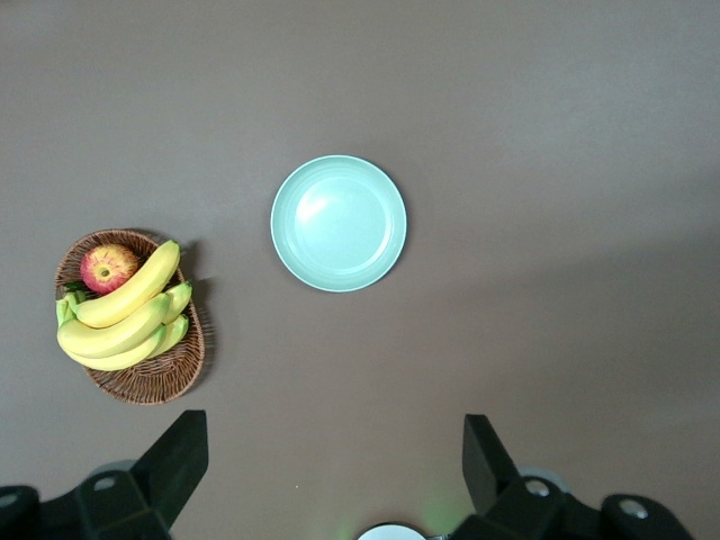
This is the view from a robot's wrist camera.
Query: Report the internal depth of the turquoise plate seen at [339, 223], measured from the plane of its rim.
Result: about 1.9cm
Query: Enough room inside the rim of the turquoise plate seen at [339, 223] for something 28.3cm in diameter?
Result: no
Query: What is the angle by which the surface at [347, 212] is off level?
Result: about 1 deg
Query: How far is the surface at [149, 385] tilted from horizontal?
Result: about 32 deg
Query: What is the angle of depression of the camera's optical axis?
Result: about 81 deg
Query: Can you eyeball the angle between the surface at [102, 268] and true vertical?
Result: about 83 deg
